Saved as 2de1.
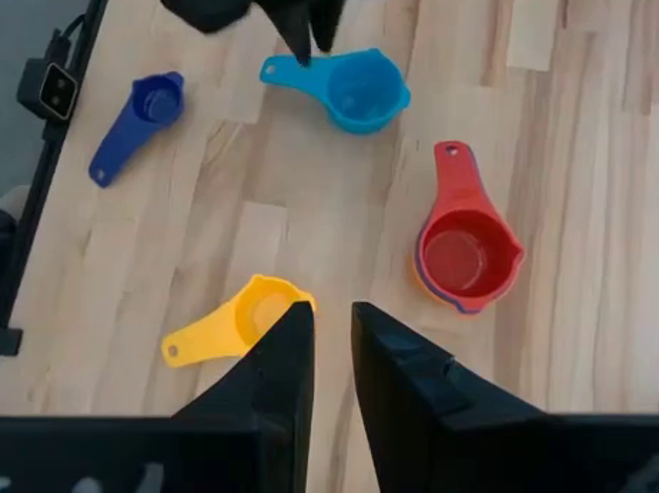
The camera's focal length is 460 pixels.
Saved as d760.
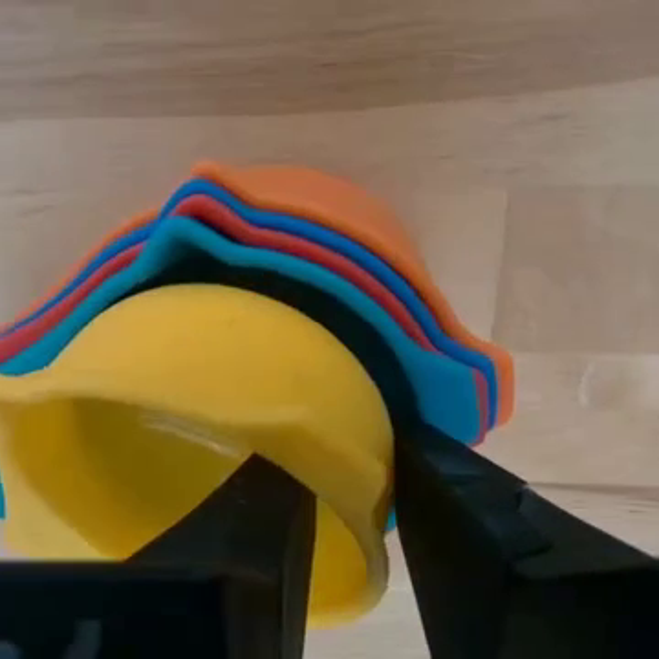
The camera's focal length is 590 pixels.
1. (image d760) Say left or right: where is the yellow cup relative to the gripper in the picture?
left
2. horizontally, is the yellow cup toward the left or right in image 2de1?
left
